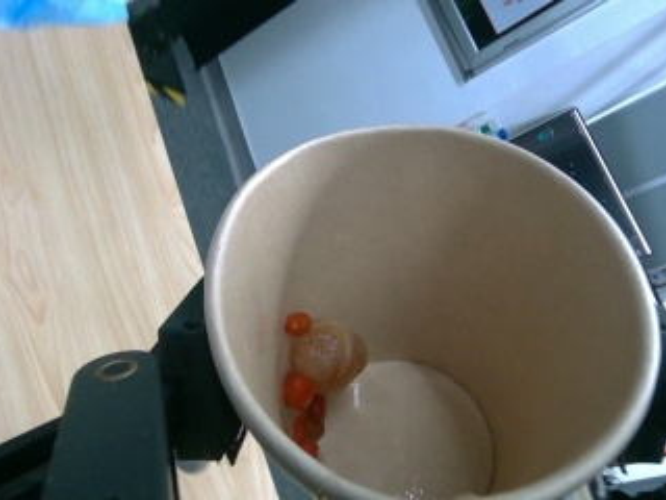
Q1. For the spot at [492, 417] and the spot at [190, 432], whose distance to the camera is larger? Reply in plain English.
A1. The spot at [492, 417] is further away.

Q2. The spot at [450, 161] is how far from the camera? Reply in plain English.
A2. It's about 99 mm away.

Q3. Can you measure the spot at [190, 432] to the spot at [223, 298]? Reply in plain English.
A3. It's about 24 mm.

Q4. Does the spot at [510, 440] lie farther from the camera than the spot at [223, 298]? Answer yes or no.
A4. yes

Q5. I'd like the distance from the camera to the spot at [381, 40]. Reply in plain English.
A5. Around 1518 mm.

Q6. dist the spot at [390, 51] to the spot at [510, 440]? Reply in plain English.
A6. The distance is about 1581 mm.

